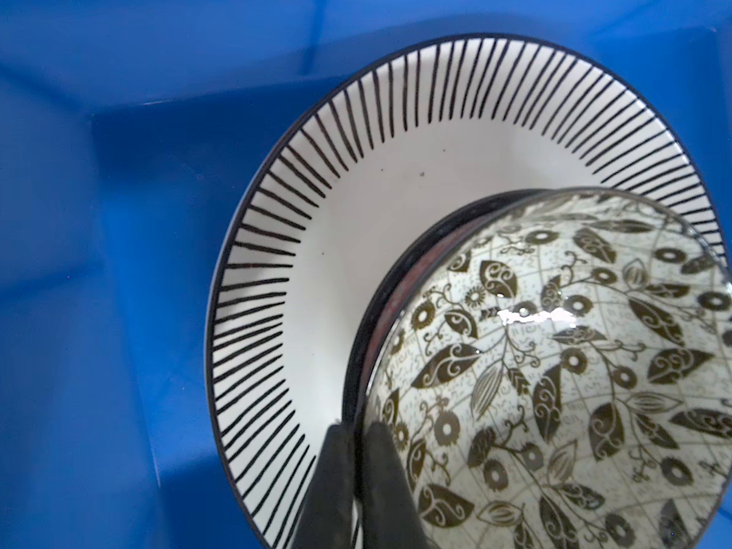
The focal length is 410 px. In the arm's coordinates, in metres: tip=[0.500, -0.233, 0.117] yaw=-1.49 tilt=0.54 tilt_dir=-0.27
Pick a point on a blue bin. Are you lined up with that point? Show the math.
Blue bin: at (59, 72)
Spot straight below the gripper: (319, 364)
Error right in the picture ≈ -0.084 m
Error up in the picture ≈ 0.095 m
Picture right, in the arm's axes = (cos(yaw), sin(yaw)) = (cos(-1.49), sin(-1.49)) = (0.081, -0.997)
Picture up, in the arm's axes = (-sin(yaw), cos(yaw)) = (0.997, 0.081)
Move = error right × picture right + error up × picture up = -0.084 × (0.081, -0.997) + 0.095 × (0.997, 0.081) = (0.088, 0.091) m
New position = tip + move = (0.500, -0.233) + (0.088, 0.091) = (0.588, -0.142) m
Length of the move = √(0.088² + 0.091²) = 0.127 m
Lined up (within 0.02 m)? 0.127 ≥ 0.02, so no
